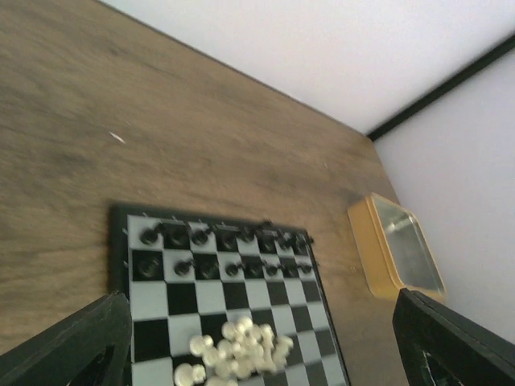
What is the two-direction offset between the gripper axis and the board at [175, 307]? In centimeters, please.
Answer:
Left: 7.9cm; down: 14.2cm
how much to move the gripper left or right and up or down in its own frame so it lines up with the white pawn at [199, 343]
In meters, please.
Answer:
Left: 0.055m; down: 0.164m
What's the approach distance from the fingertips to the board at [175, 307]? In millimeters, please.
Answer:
146mm
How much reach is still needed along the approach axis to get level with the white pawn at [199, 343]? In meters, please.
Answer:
0.125m
